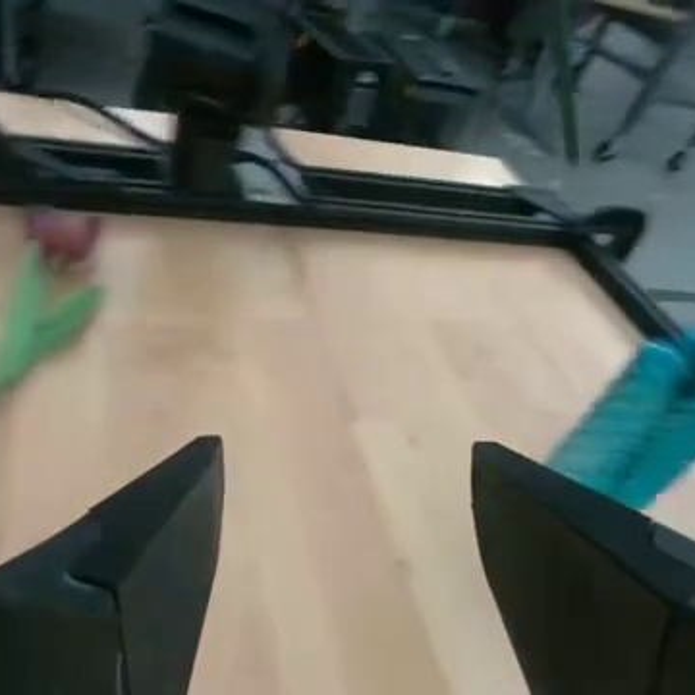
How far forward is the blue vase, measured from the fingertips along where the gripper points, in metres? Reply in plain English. To be level with the blue vase, the gripper must still advance 0.162 m.
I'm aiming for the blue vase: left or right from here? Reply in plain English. To grasp the blue vase, the jaws have to slide right.
